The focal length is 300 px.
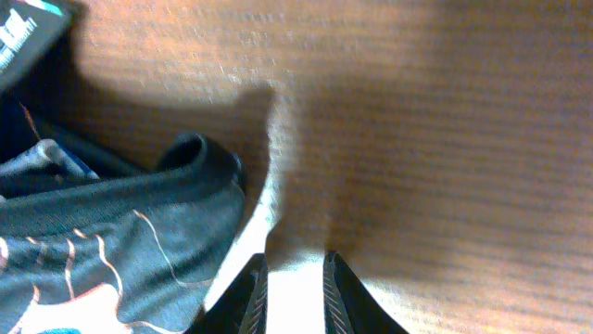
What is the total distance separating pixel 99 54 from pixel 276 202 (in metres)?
0.074

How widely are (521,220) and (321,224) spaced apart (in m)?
0.057

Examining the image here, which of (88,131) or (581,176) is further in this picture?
(88,131)

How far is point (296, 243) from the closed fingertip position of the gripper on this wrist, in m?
0.010

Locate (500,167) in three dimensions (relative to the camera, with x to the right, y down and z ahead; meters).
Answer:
(0.058, 0.001, 0.083)

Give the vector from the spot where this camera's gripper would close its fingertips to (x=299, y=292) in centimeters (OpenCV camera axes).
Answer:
(0.2, 0.8, 0.6)

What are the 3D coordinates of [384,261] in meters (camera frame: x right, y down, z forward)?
(0.029, 0.030, 0.094)

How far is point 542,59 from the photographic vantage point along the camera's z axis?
0.252 ft

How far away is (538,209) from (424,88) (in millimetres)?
47

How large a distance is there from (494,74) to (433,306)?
0.233ft

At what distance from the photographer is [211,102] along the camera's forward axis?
9.3cm

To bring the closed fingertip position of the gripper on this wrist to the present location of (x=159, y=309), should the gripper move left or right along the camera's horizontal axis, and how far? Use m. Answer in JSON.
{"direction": "left", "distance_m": 0.038}

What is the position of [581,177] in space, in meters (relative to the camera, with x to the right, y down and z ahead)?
(0.078, 0.003, 0.081)

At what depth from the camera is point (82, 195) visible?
0.226 ft

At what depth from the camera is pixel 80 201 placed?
6.9cm

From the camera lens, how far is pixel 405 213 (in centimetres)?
9.0

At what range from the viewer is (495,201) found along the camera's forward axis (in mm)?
85

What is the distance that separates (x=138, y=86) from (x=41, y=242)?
51mm

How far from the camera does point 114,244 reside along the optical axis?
7.9cm

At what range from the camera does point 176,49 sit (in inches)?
3.58

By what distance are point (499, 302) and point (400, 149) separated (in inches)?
2.23

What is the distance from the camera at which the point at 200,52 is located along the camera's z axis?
3.54 inches
